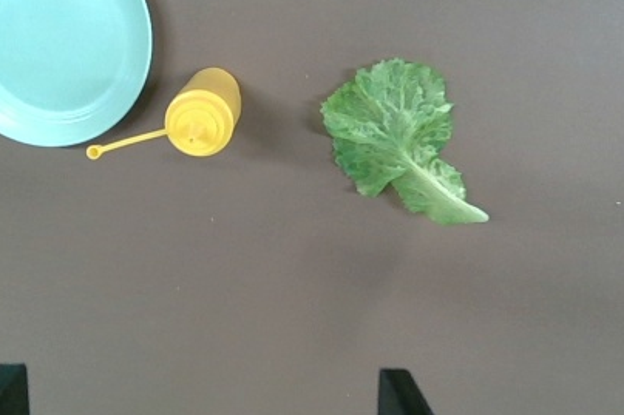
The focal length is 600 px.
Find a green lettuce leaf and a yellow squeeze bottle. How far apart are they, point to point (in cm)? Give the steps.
Green lettuce leaf: at (386, 119), depth ≈ 52.8 cm
Yellow squeeze bottle: at (204, 111), depth ≈ 40.7 cm
Gap across the image ≈ 15.2 cm
Depth gap = 52.8 − 40.7 = 12.1 cm
Straight-line distance = √(gap across the image² + depth gap²) = √(15.2² + 12.1²) = 19.4 cm
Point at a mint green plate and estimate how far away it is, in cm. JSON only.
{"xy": [39, 8], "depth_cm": 53.5}
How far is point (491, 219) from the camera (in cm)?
56.4
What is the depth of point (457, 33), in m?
0.522
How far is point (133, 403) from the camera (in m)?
0.645
